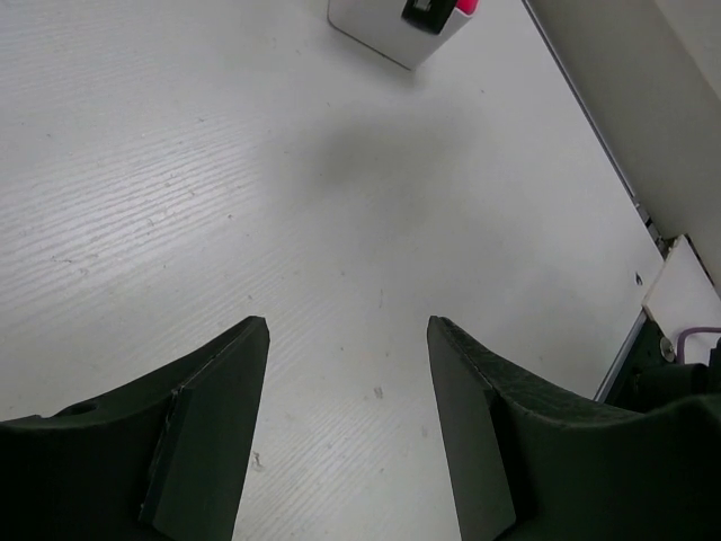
**How far do you reckon the surface at (x=317, y=330) is from the surface at (x=186, y=139)?**
14.1 cm

**Determine the distance from the surface at (x=535, y=71) to the surface at (x=487, y=476).**
55.1 cm

**I'm trying to figure out how much farther back the surface at (x=535, y=71) is than the surface at (x=487, y=476). Any idea?**
43.9 cm

